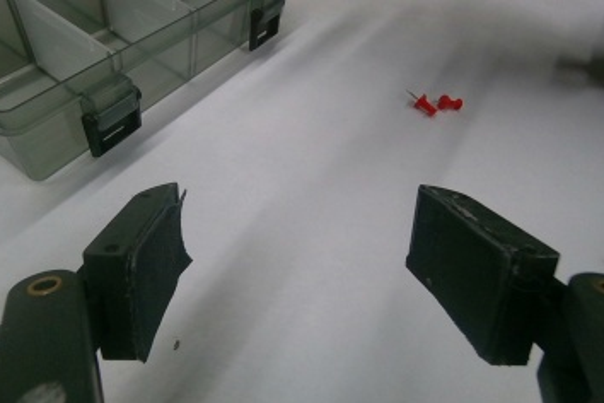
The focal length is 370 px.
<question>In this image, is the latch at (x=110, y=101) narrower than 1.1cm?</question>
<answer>no</answer>
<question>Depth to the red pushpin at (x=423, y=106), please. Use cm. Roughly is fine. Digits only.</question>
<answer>23</answer>
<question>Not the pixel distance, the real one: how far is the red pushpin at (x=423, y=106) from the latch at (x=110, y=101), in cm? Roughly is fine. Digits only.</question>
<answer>18</answer>
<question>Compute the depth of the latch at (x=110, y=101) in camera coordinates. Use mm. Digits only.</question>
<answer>148</answer>
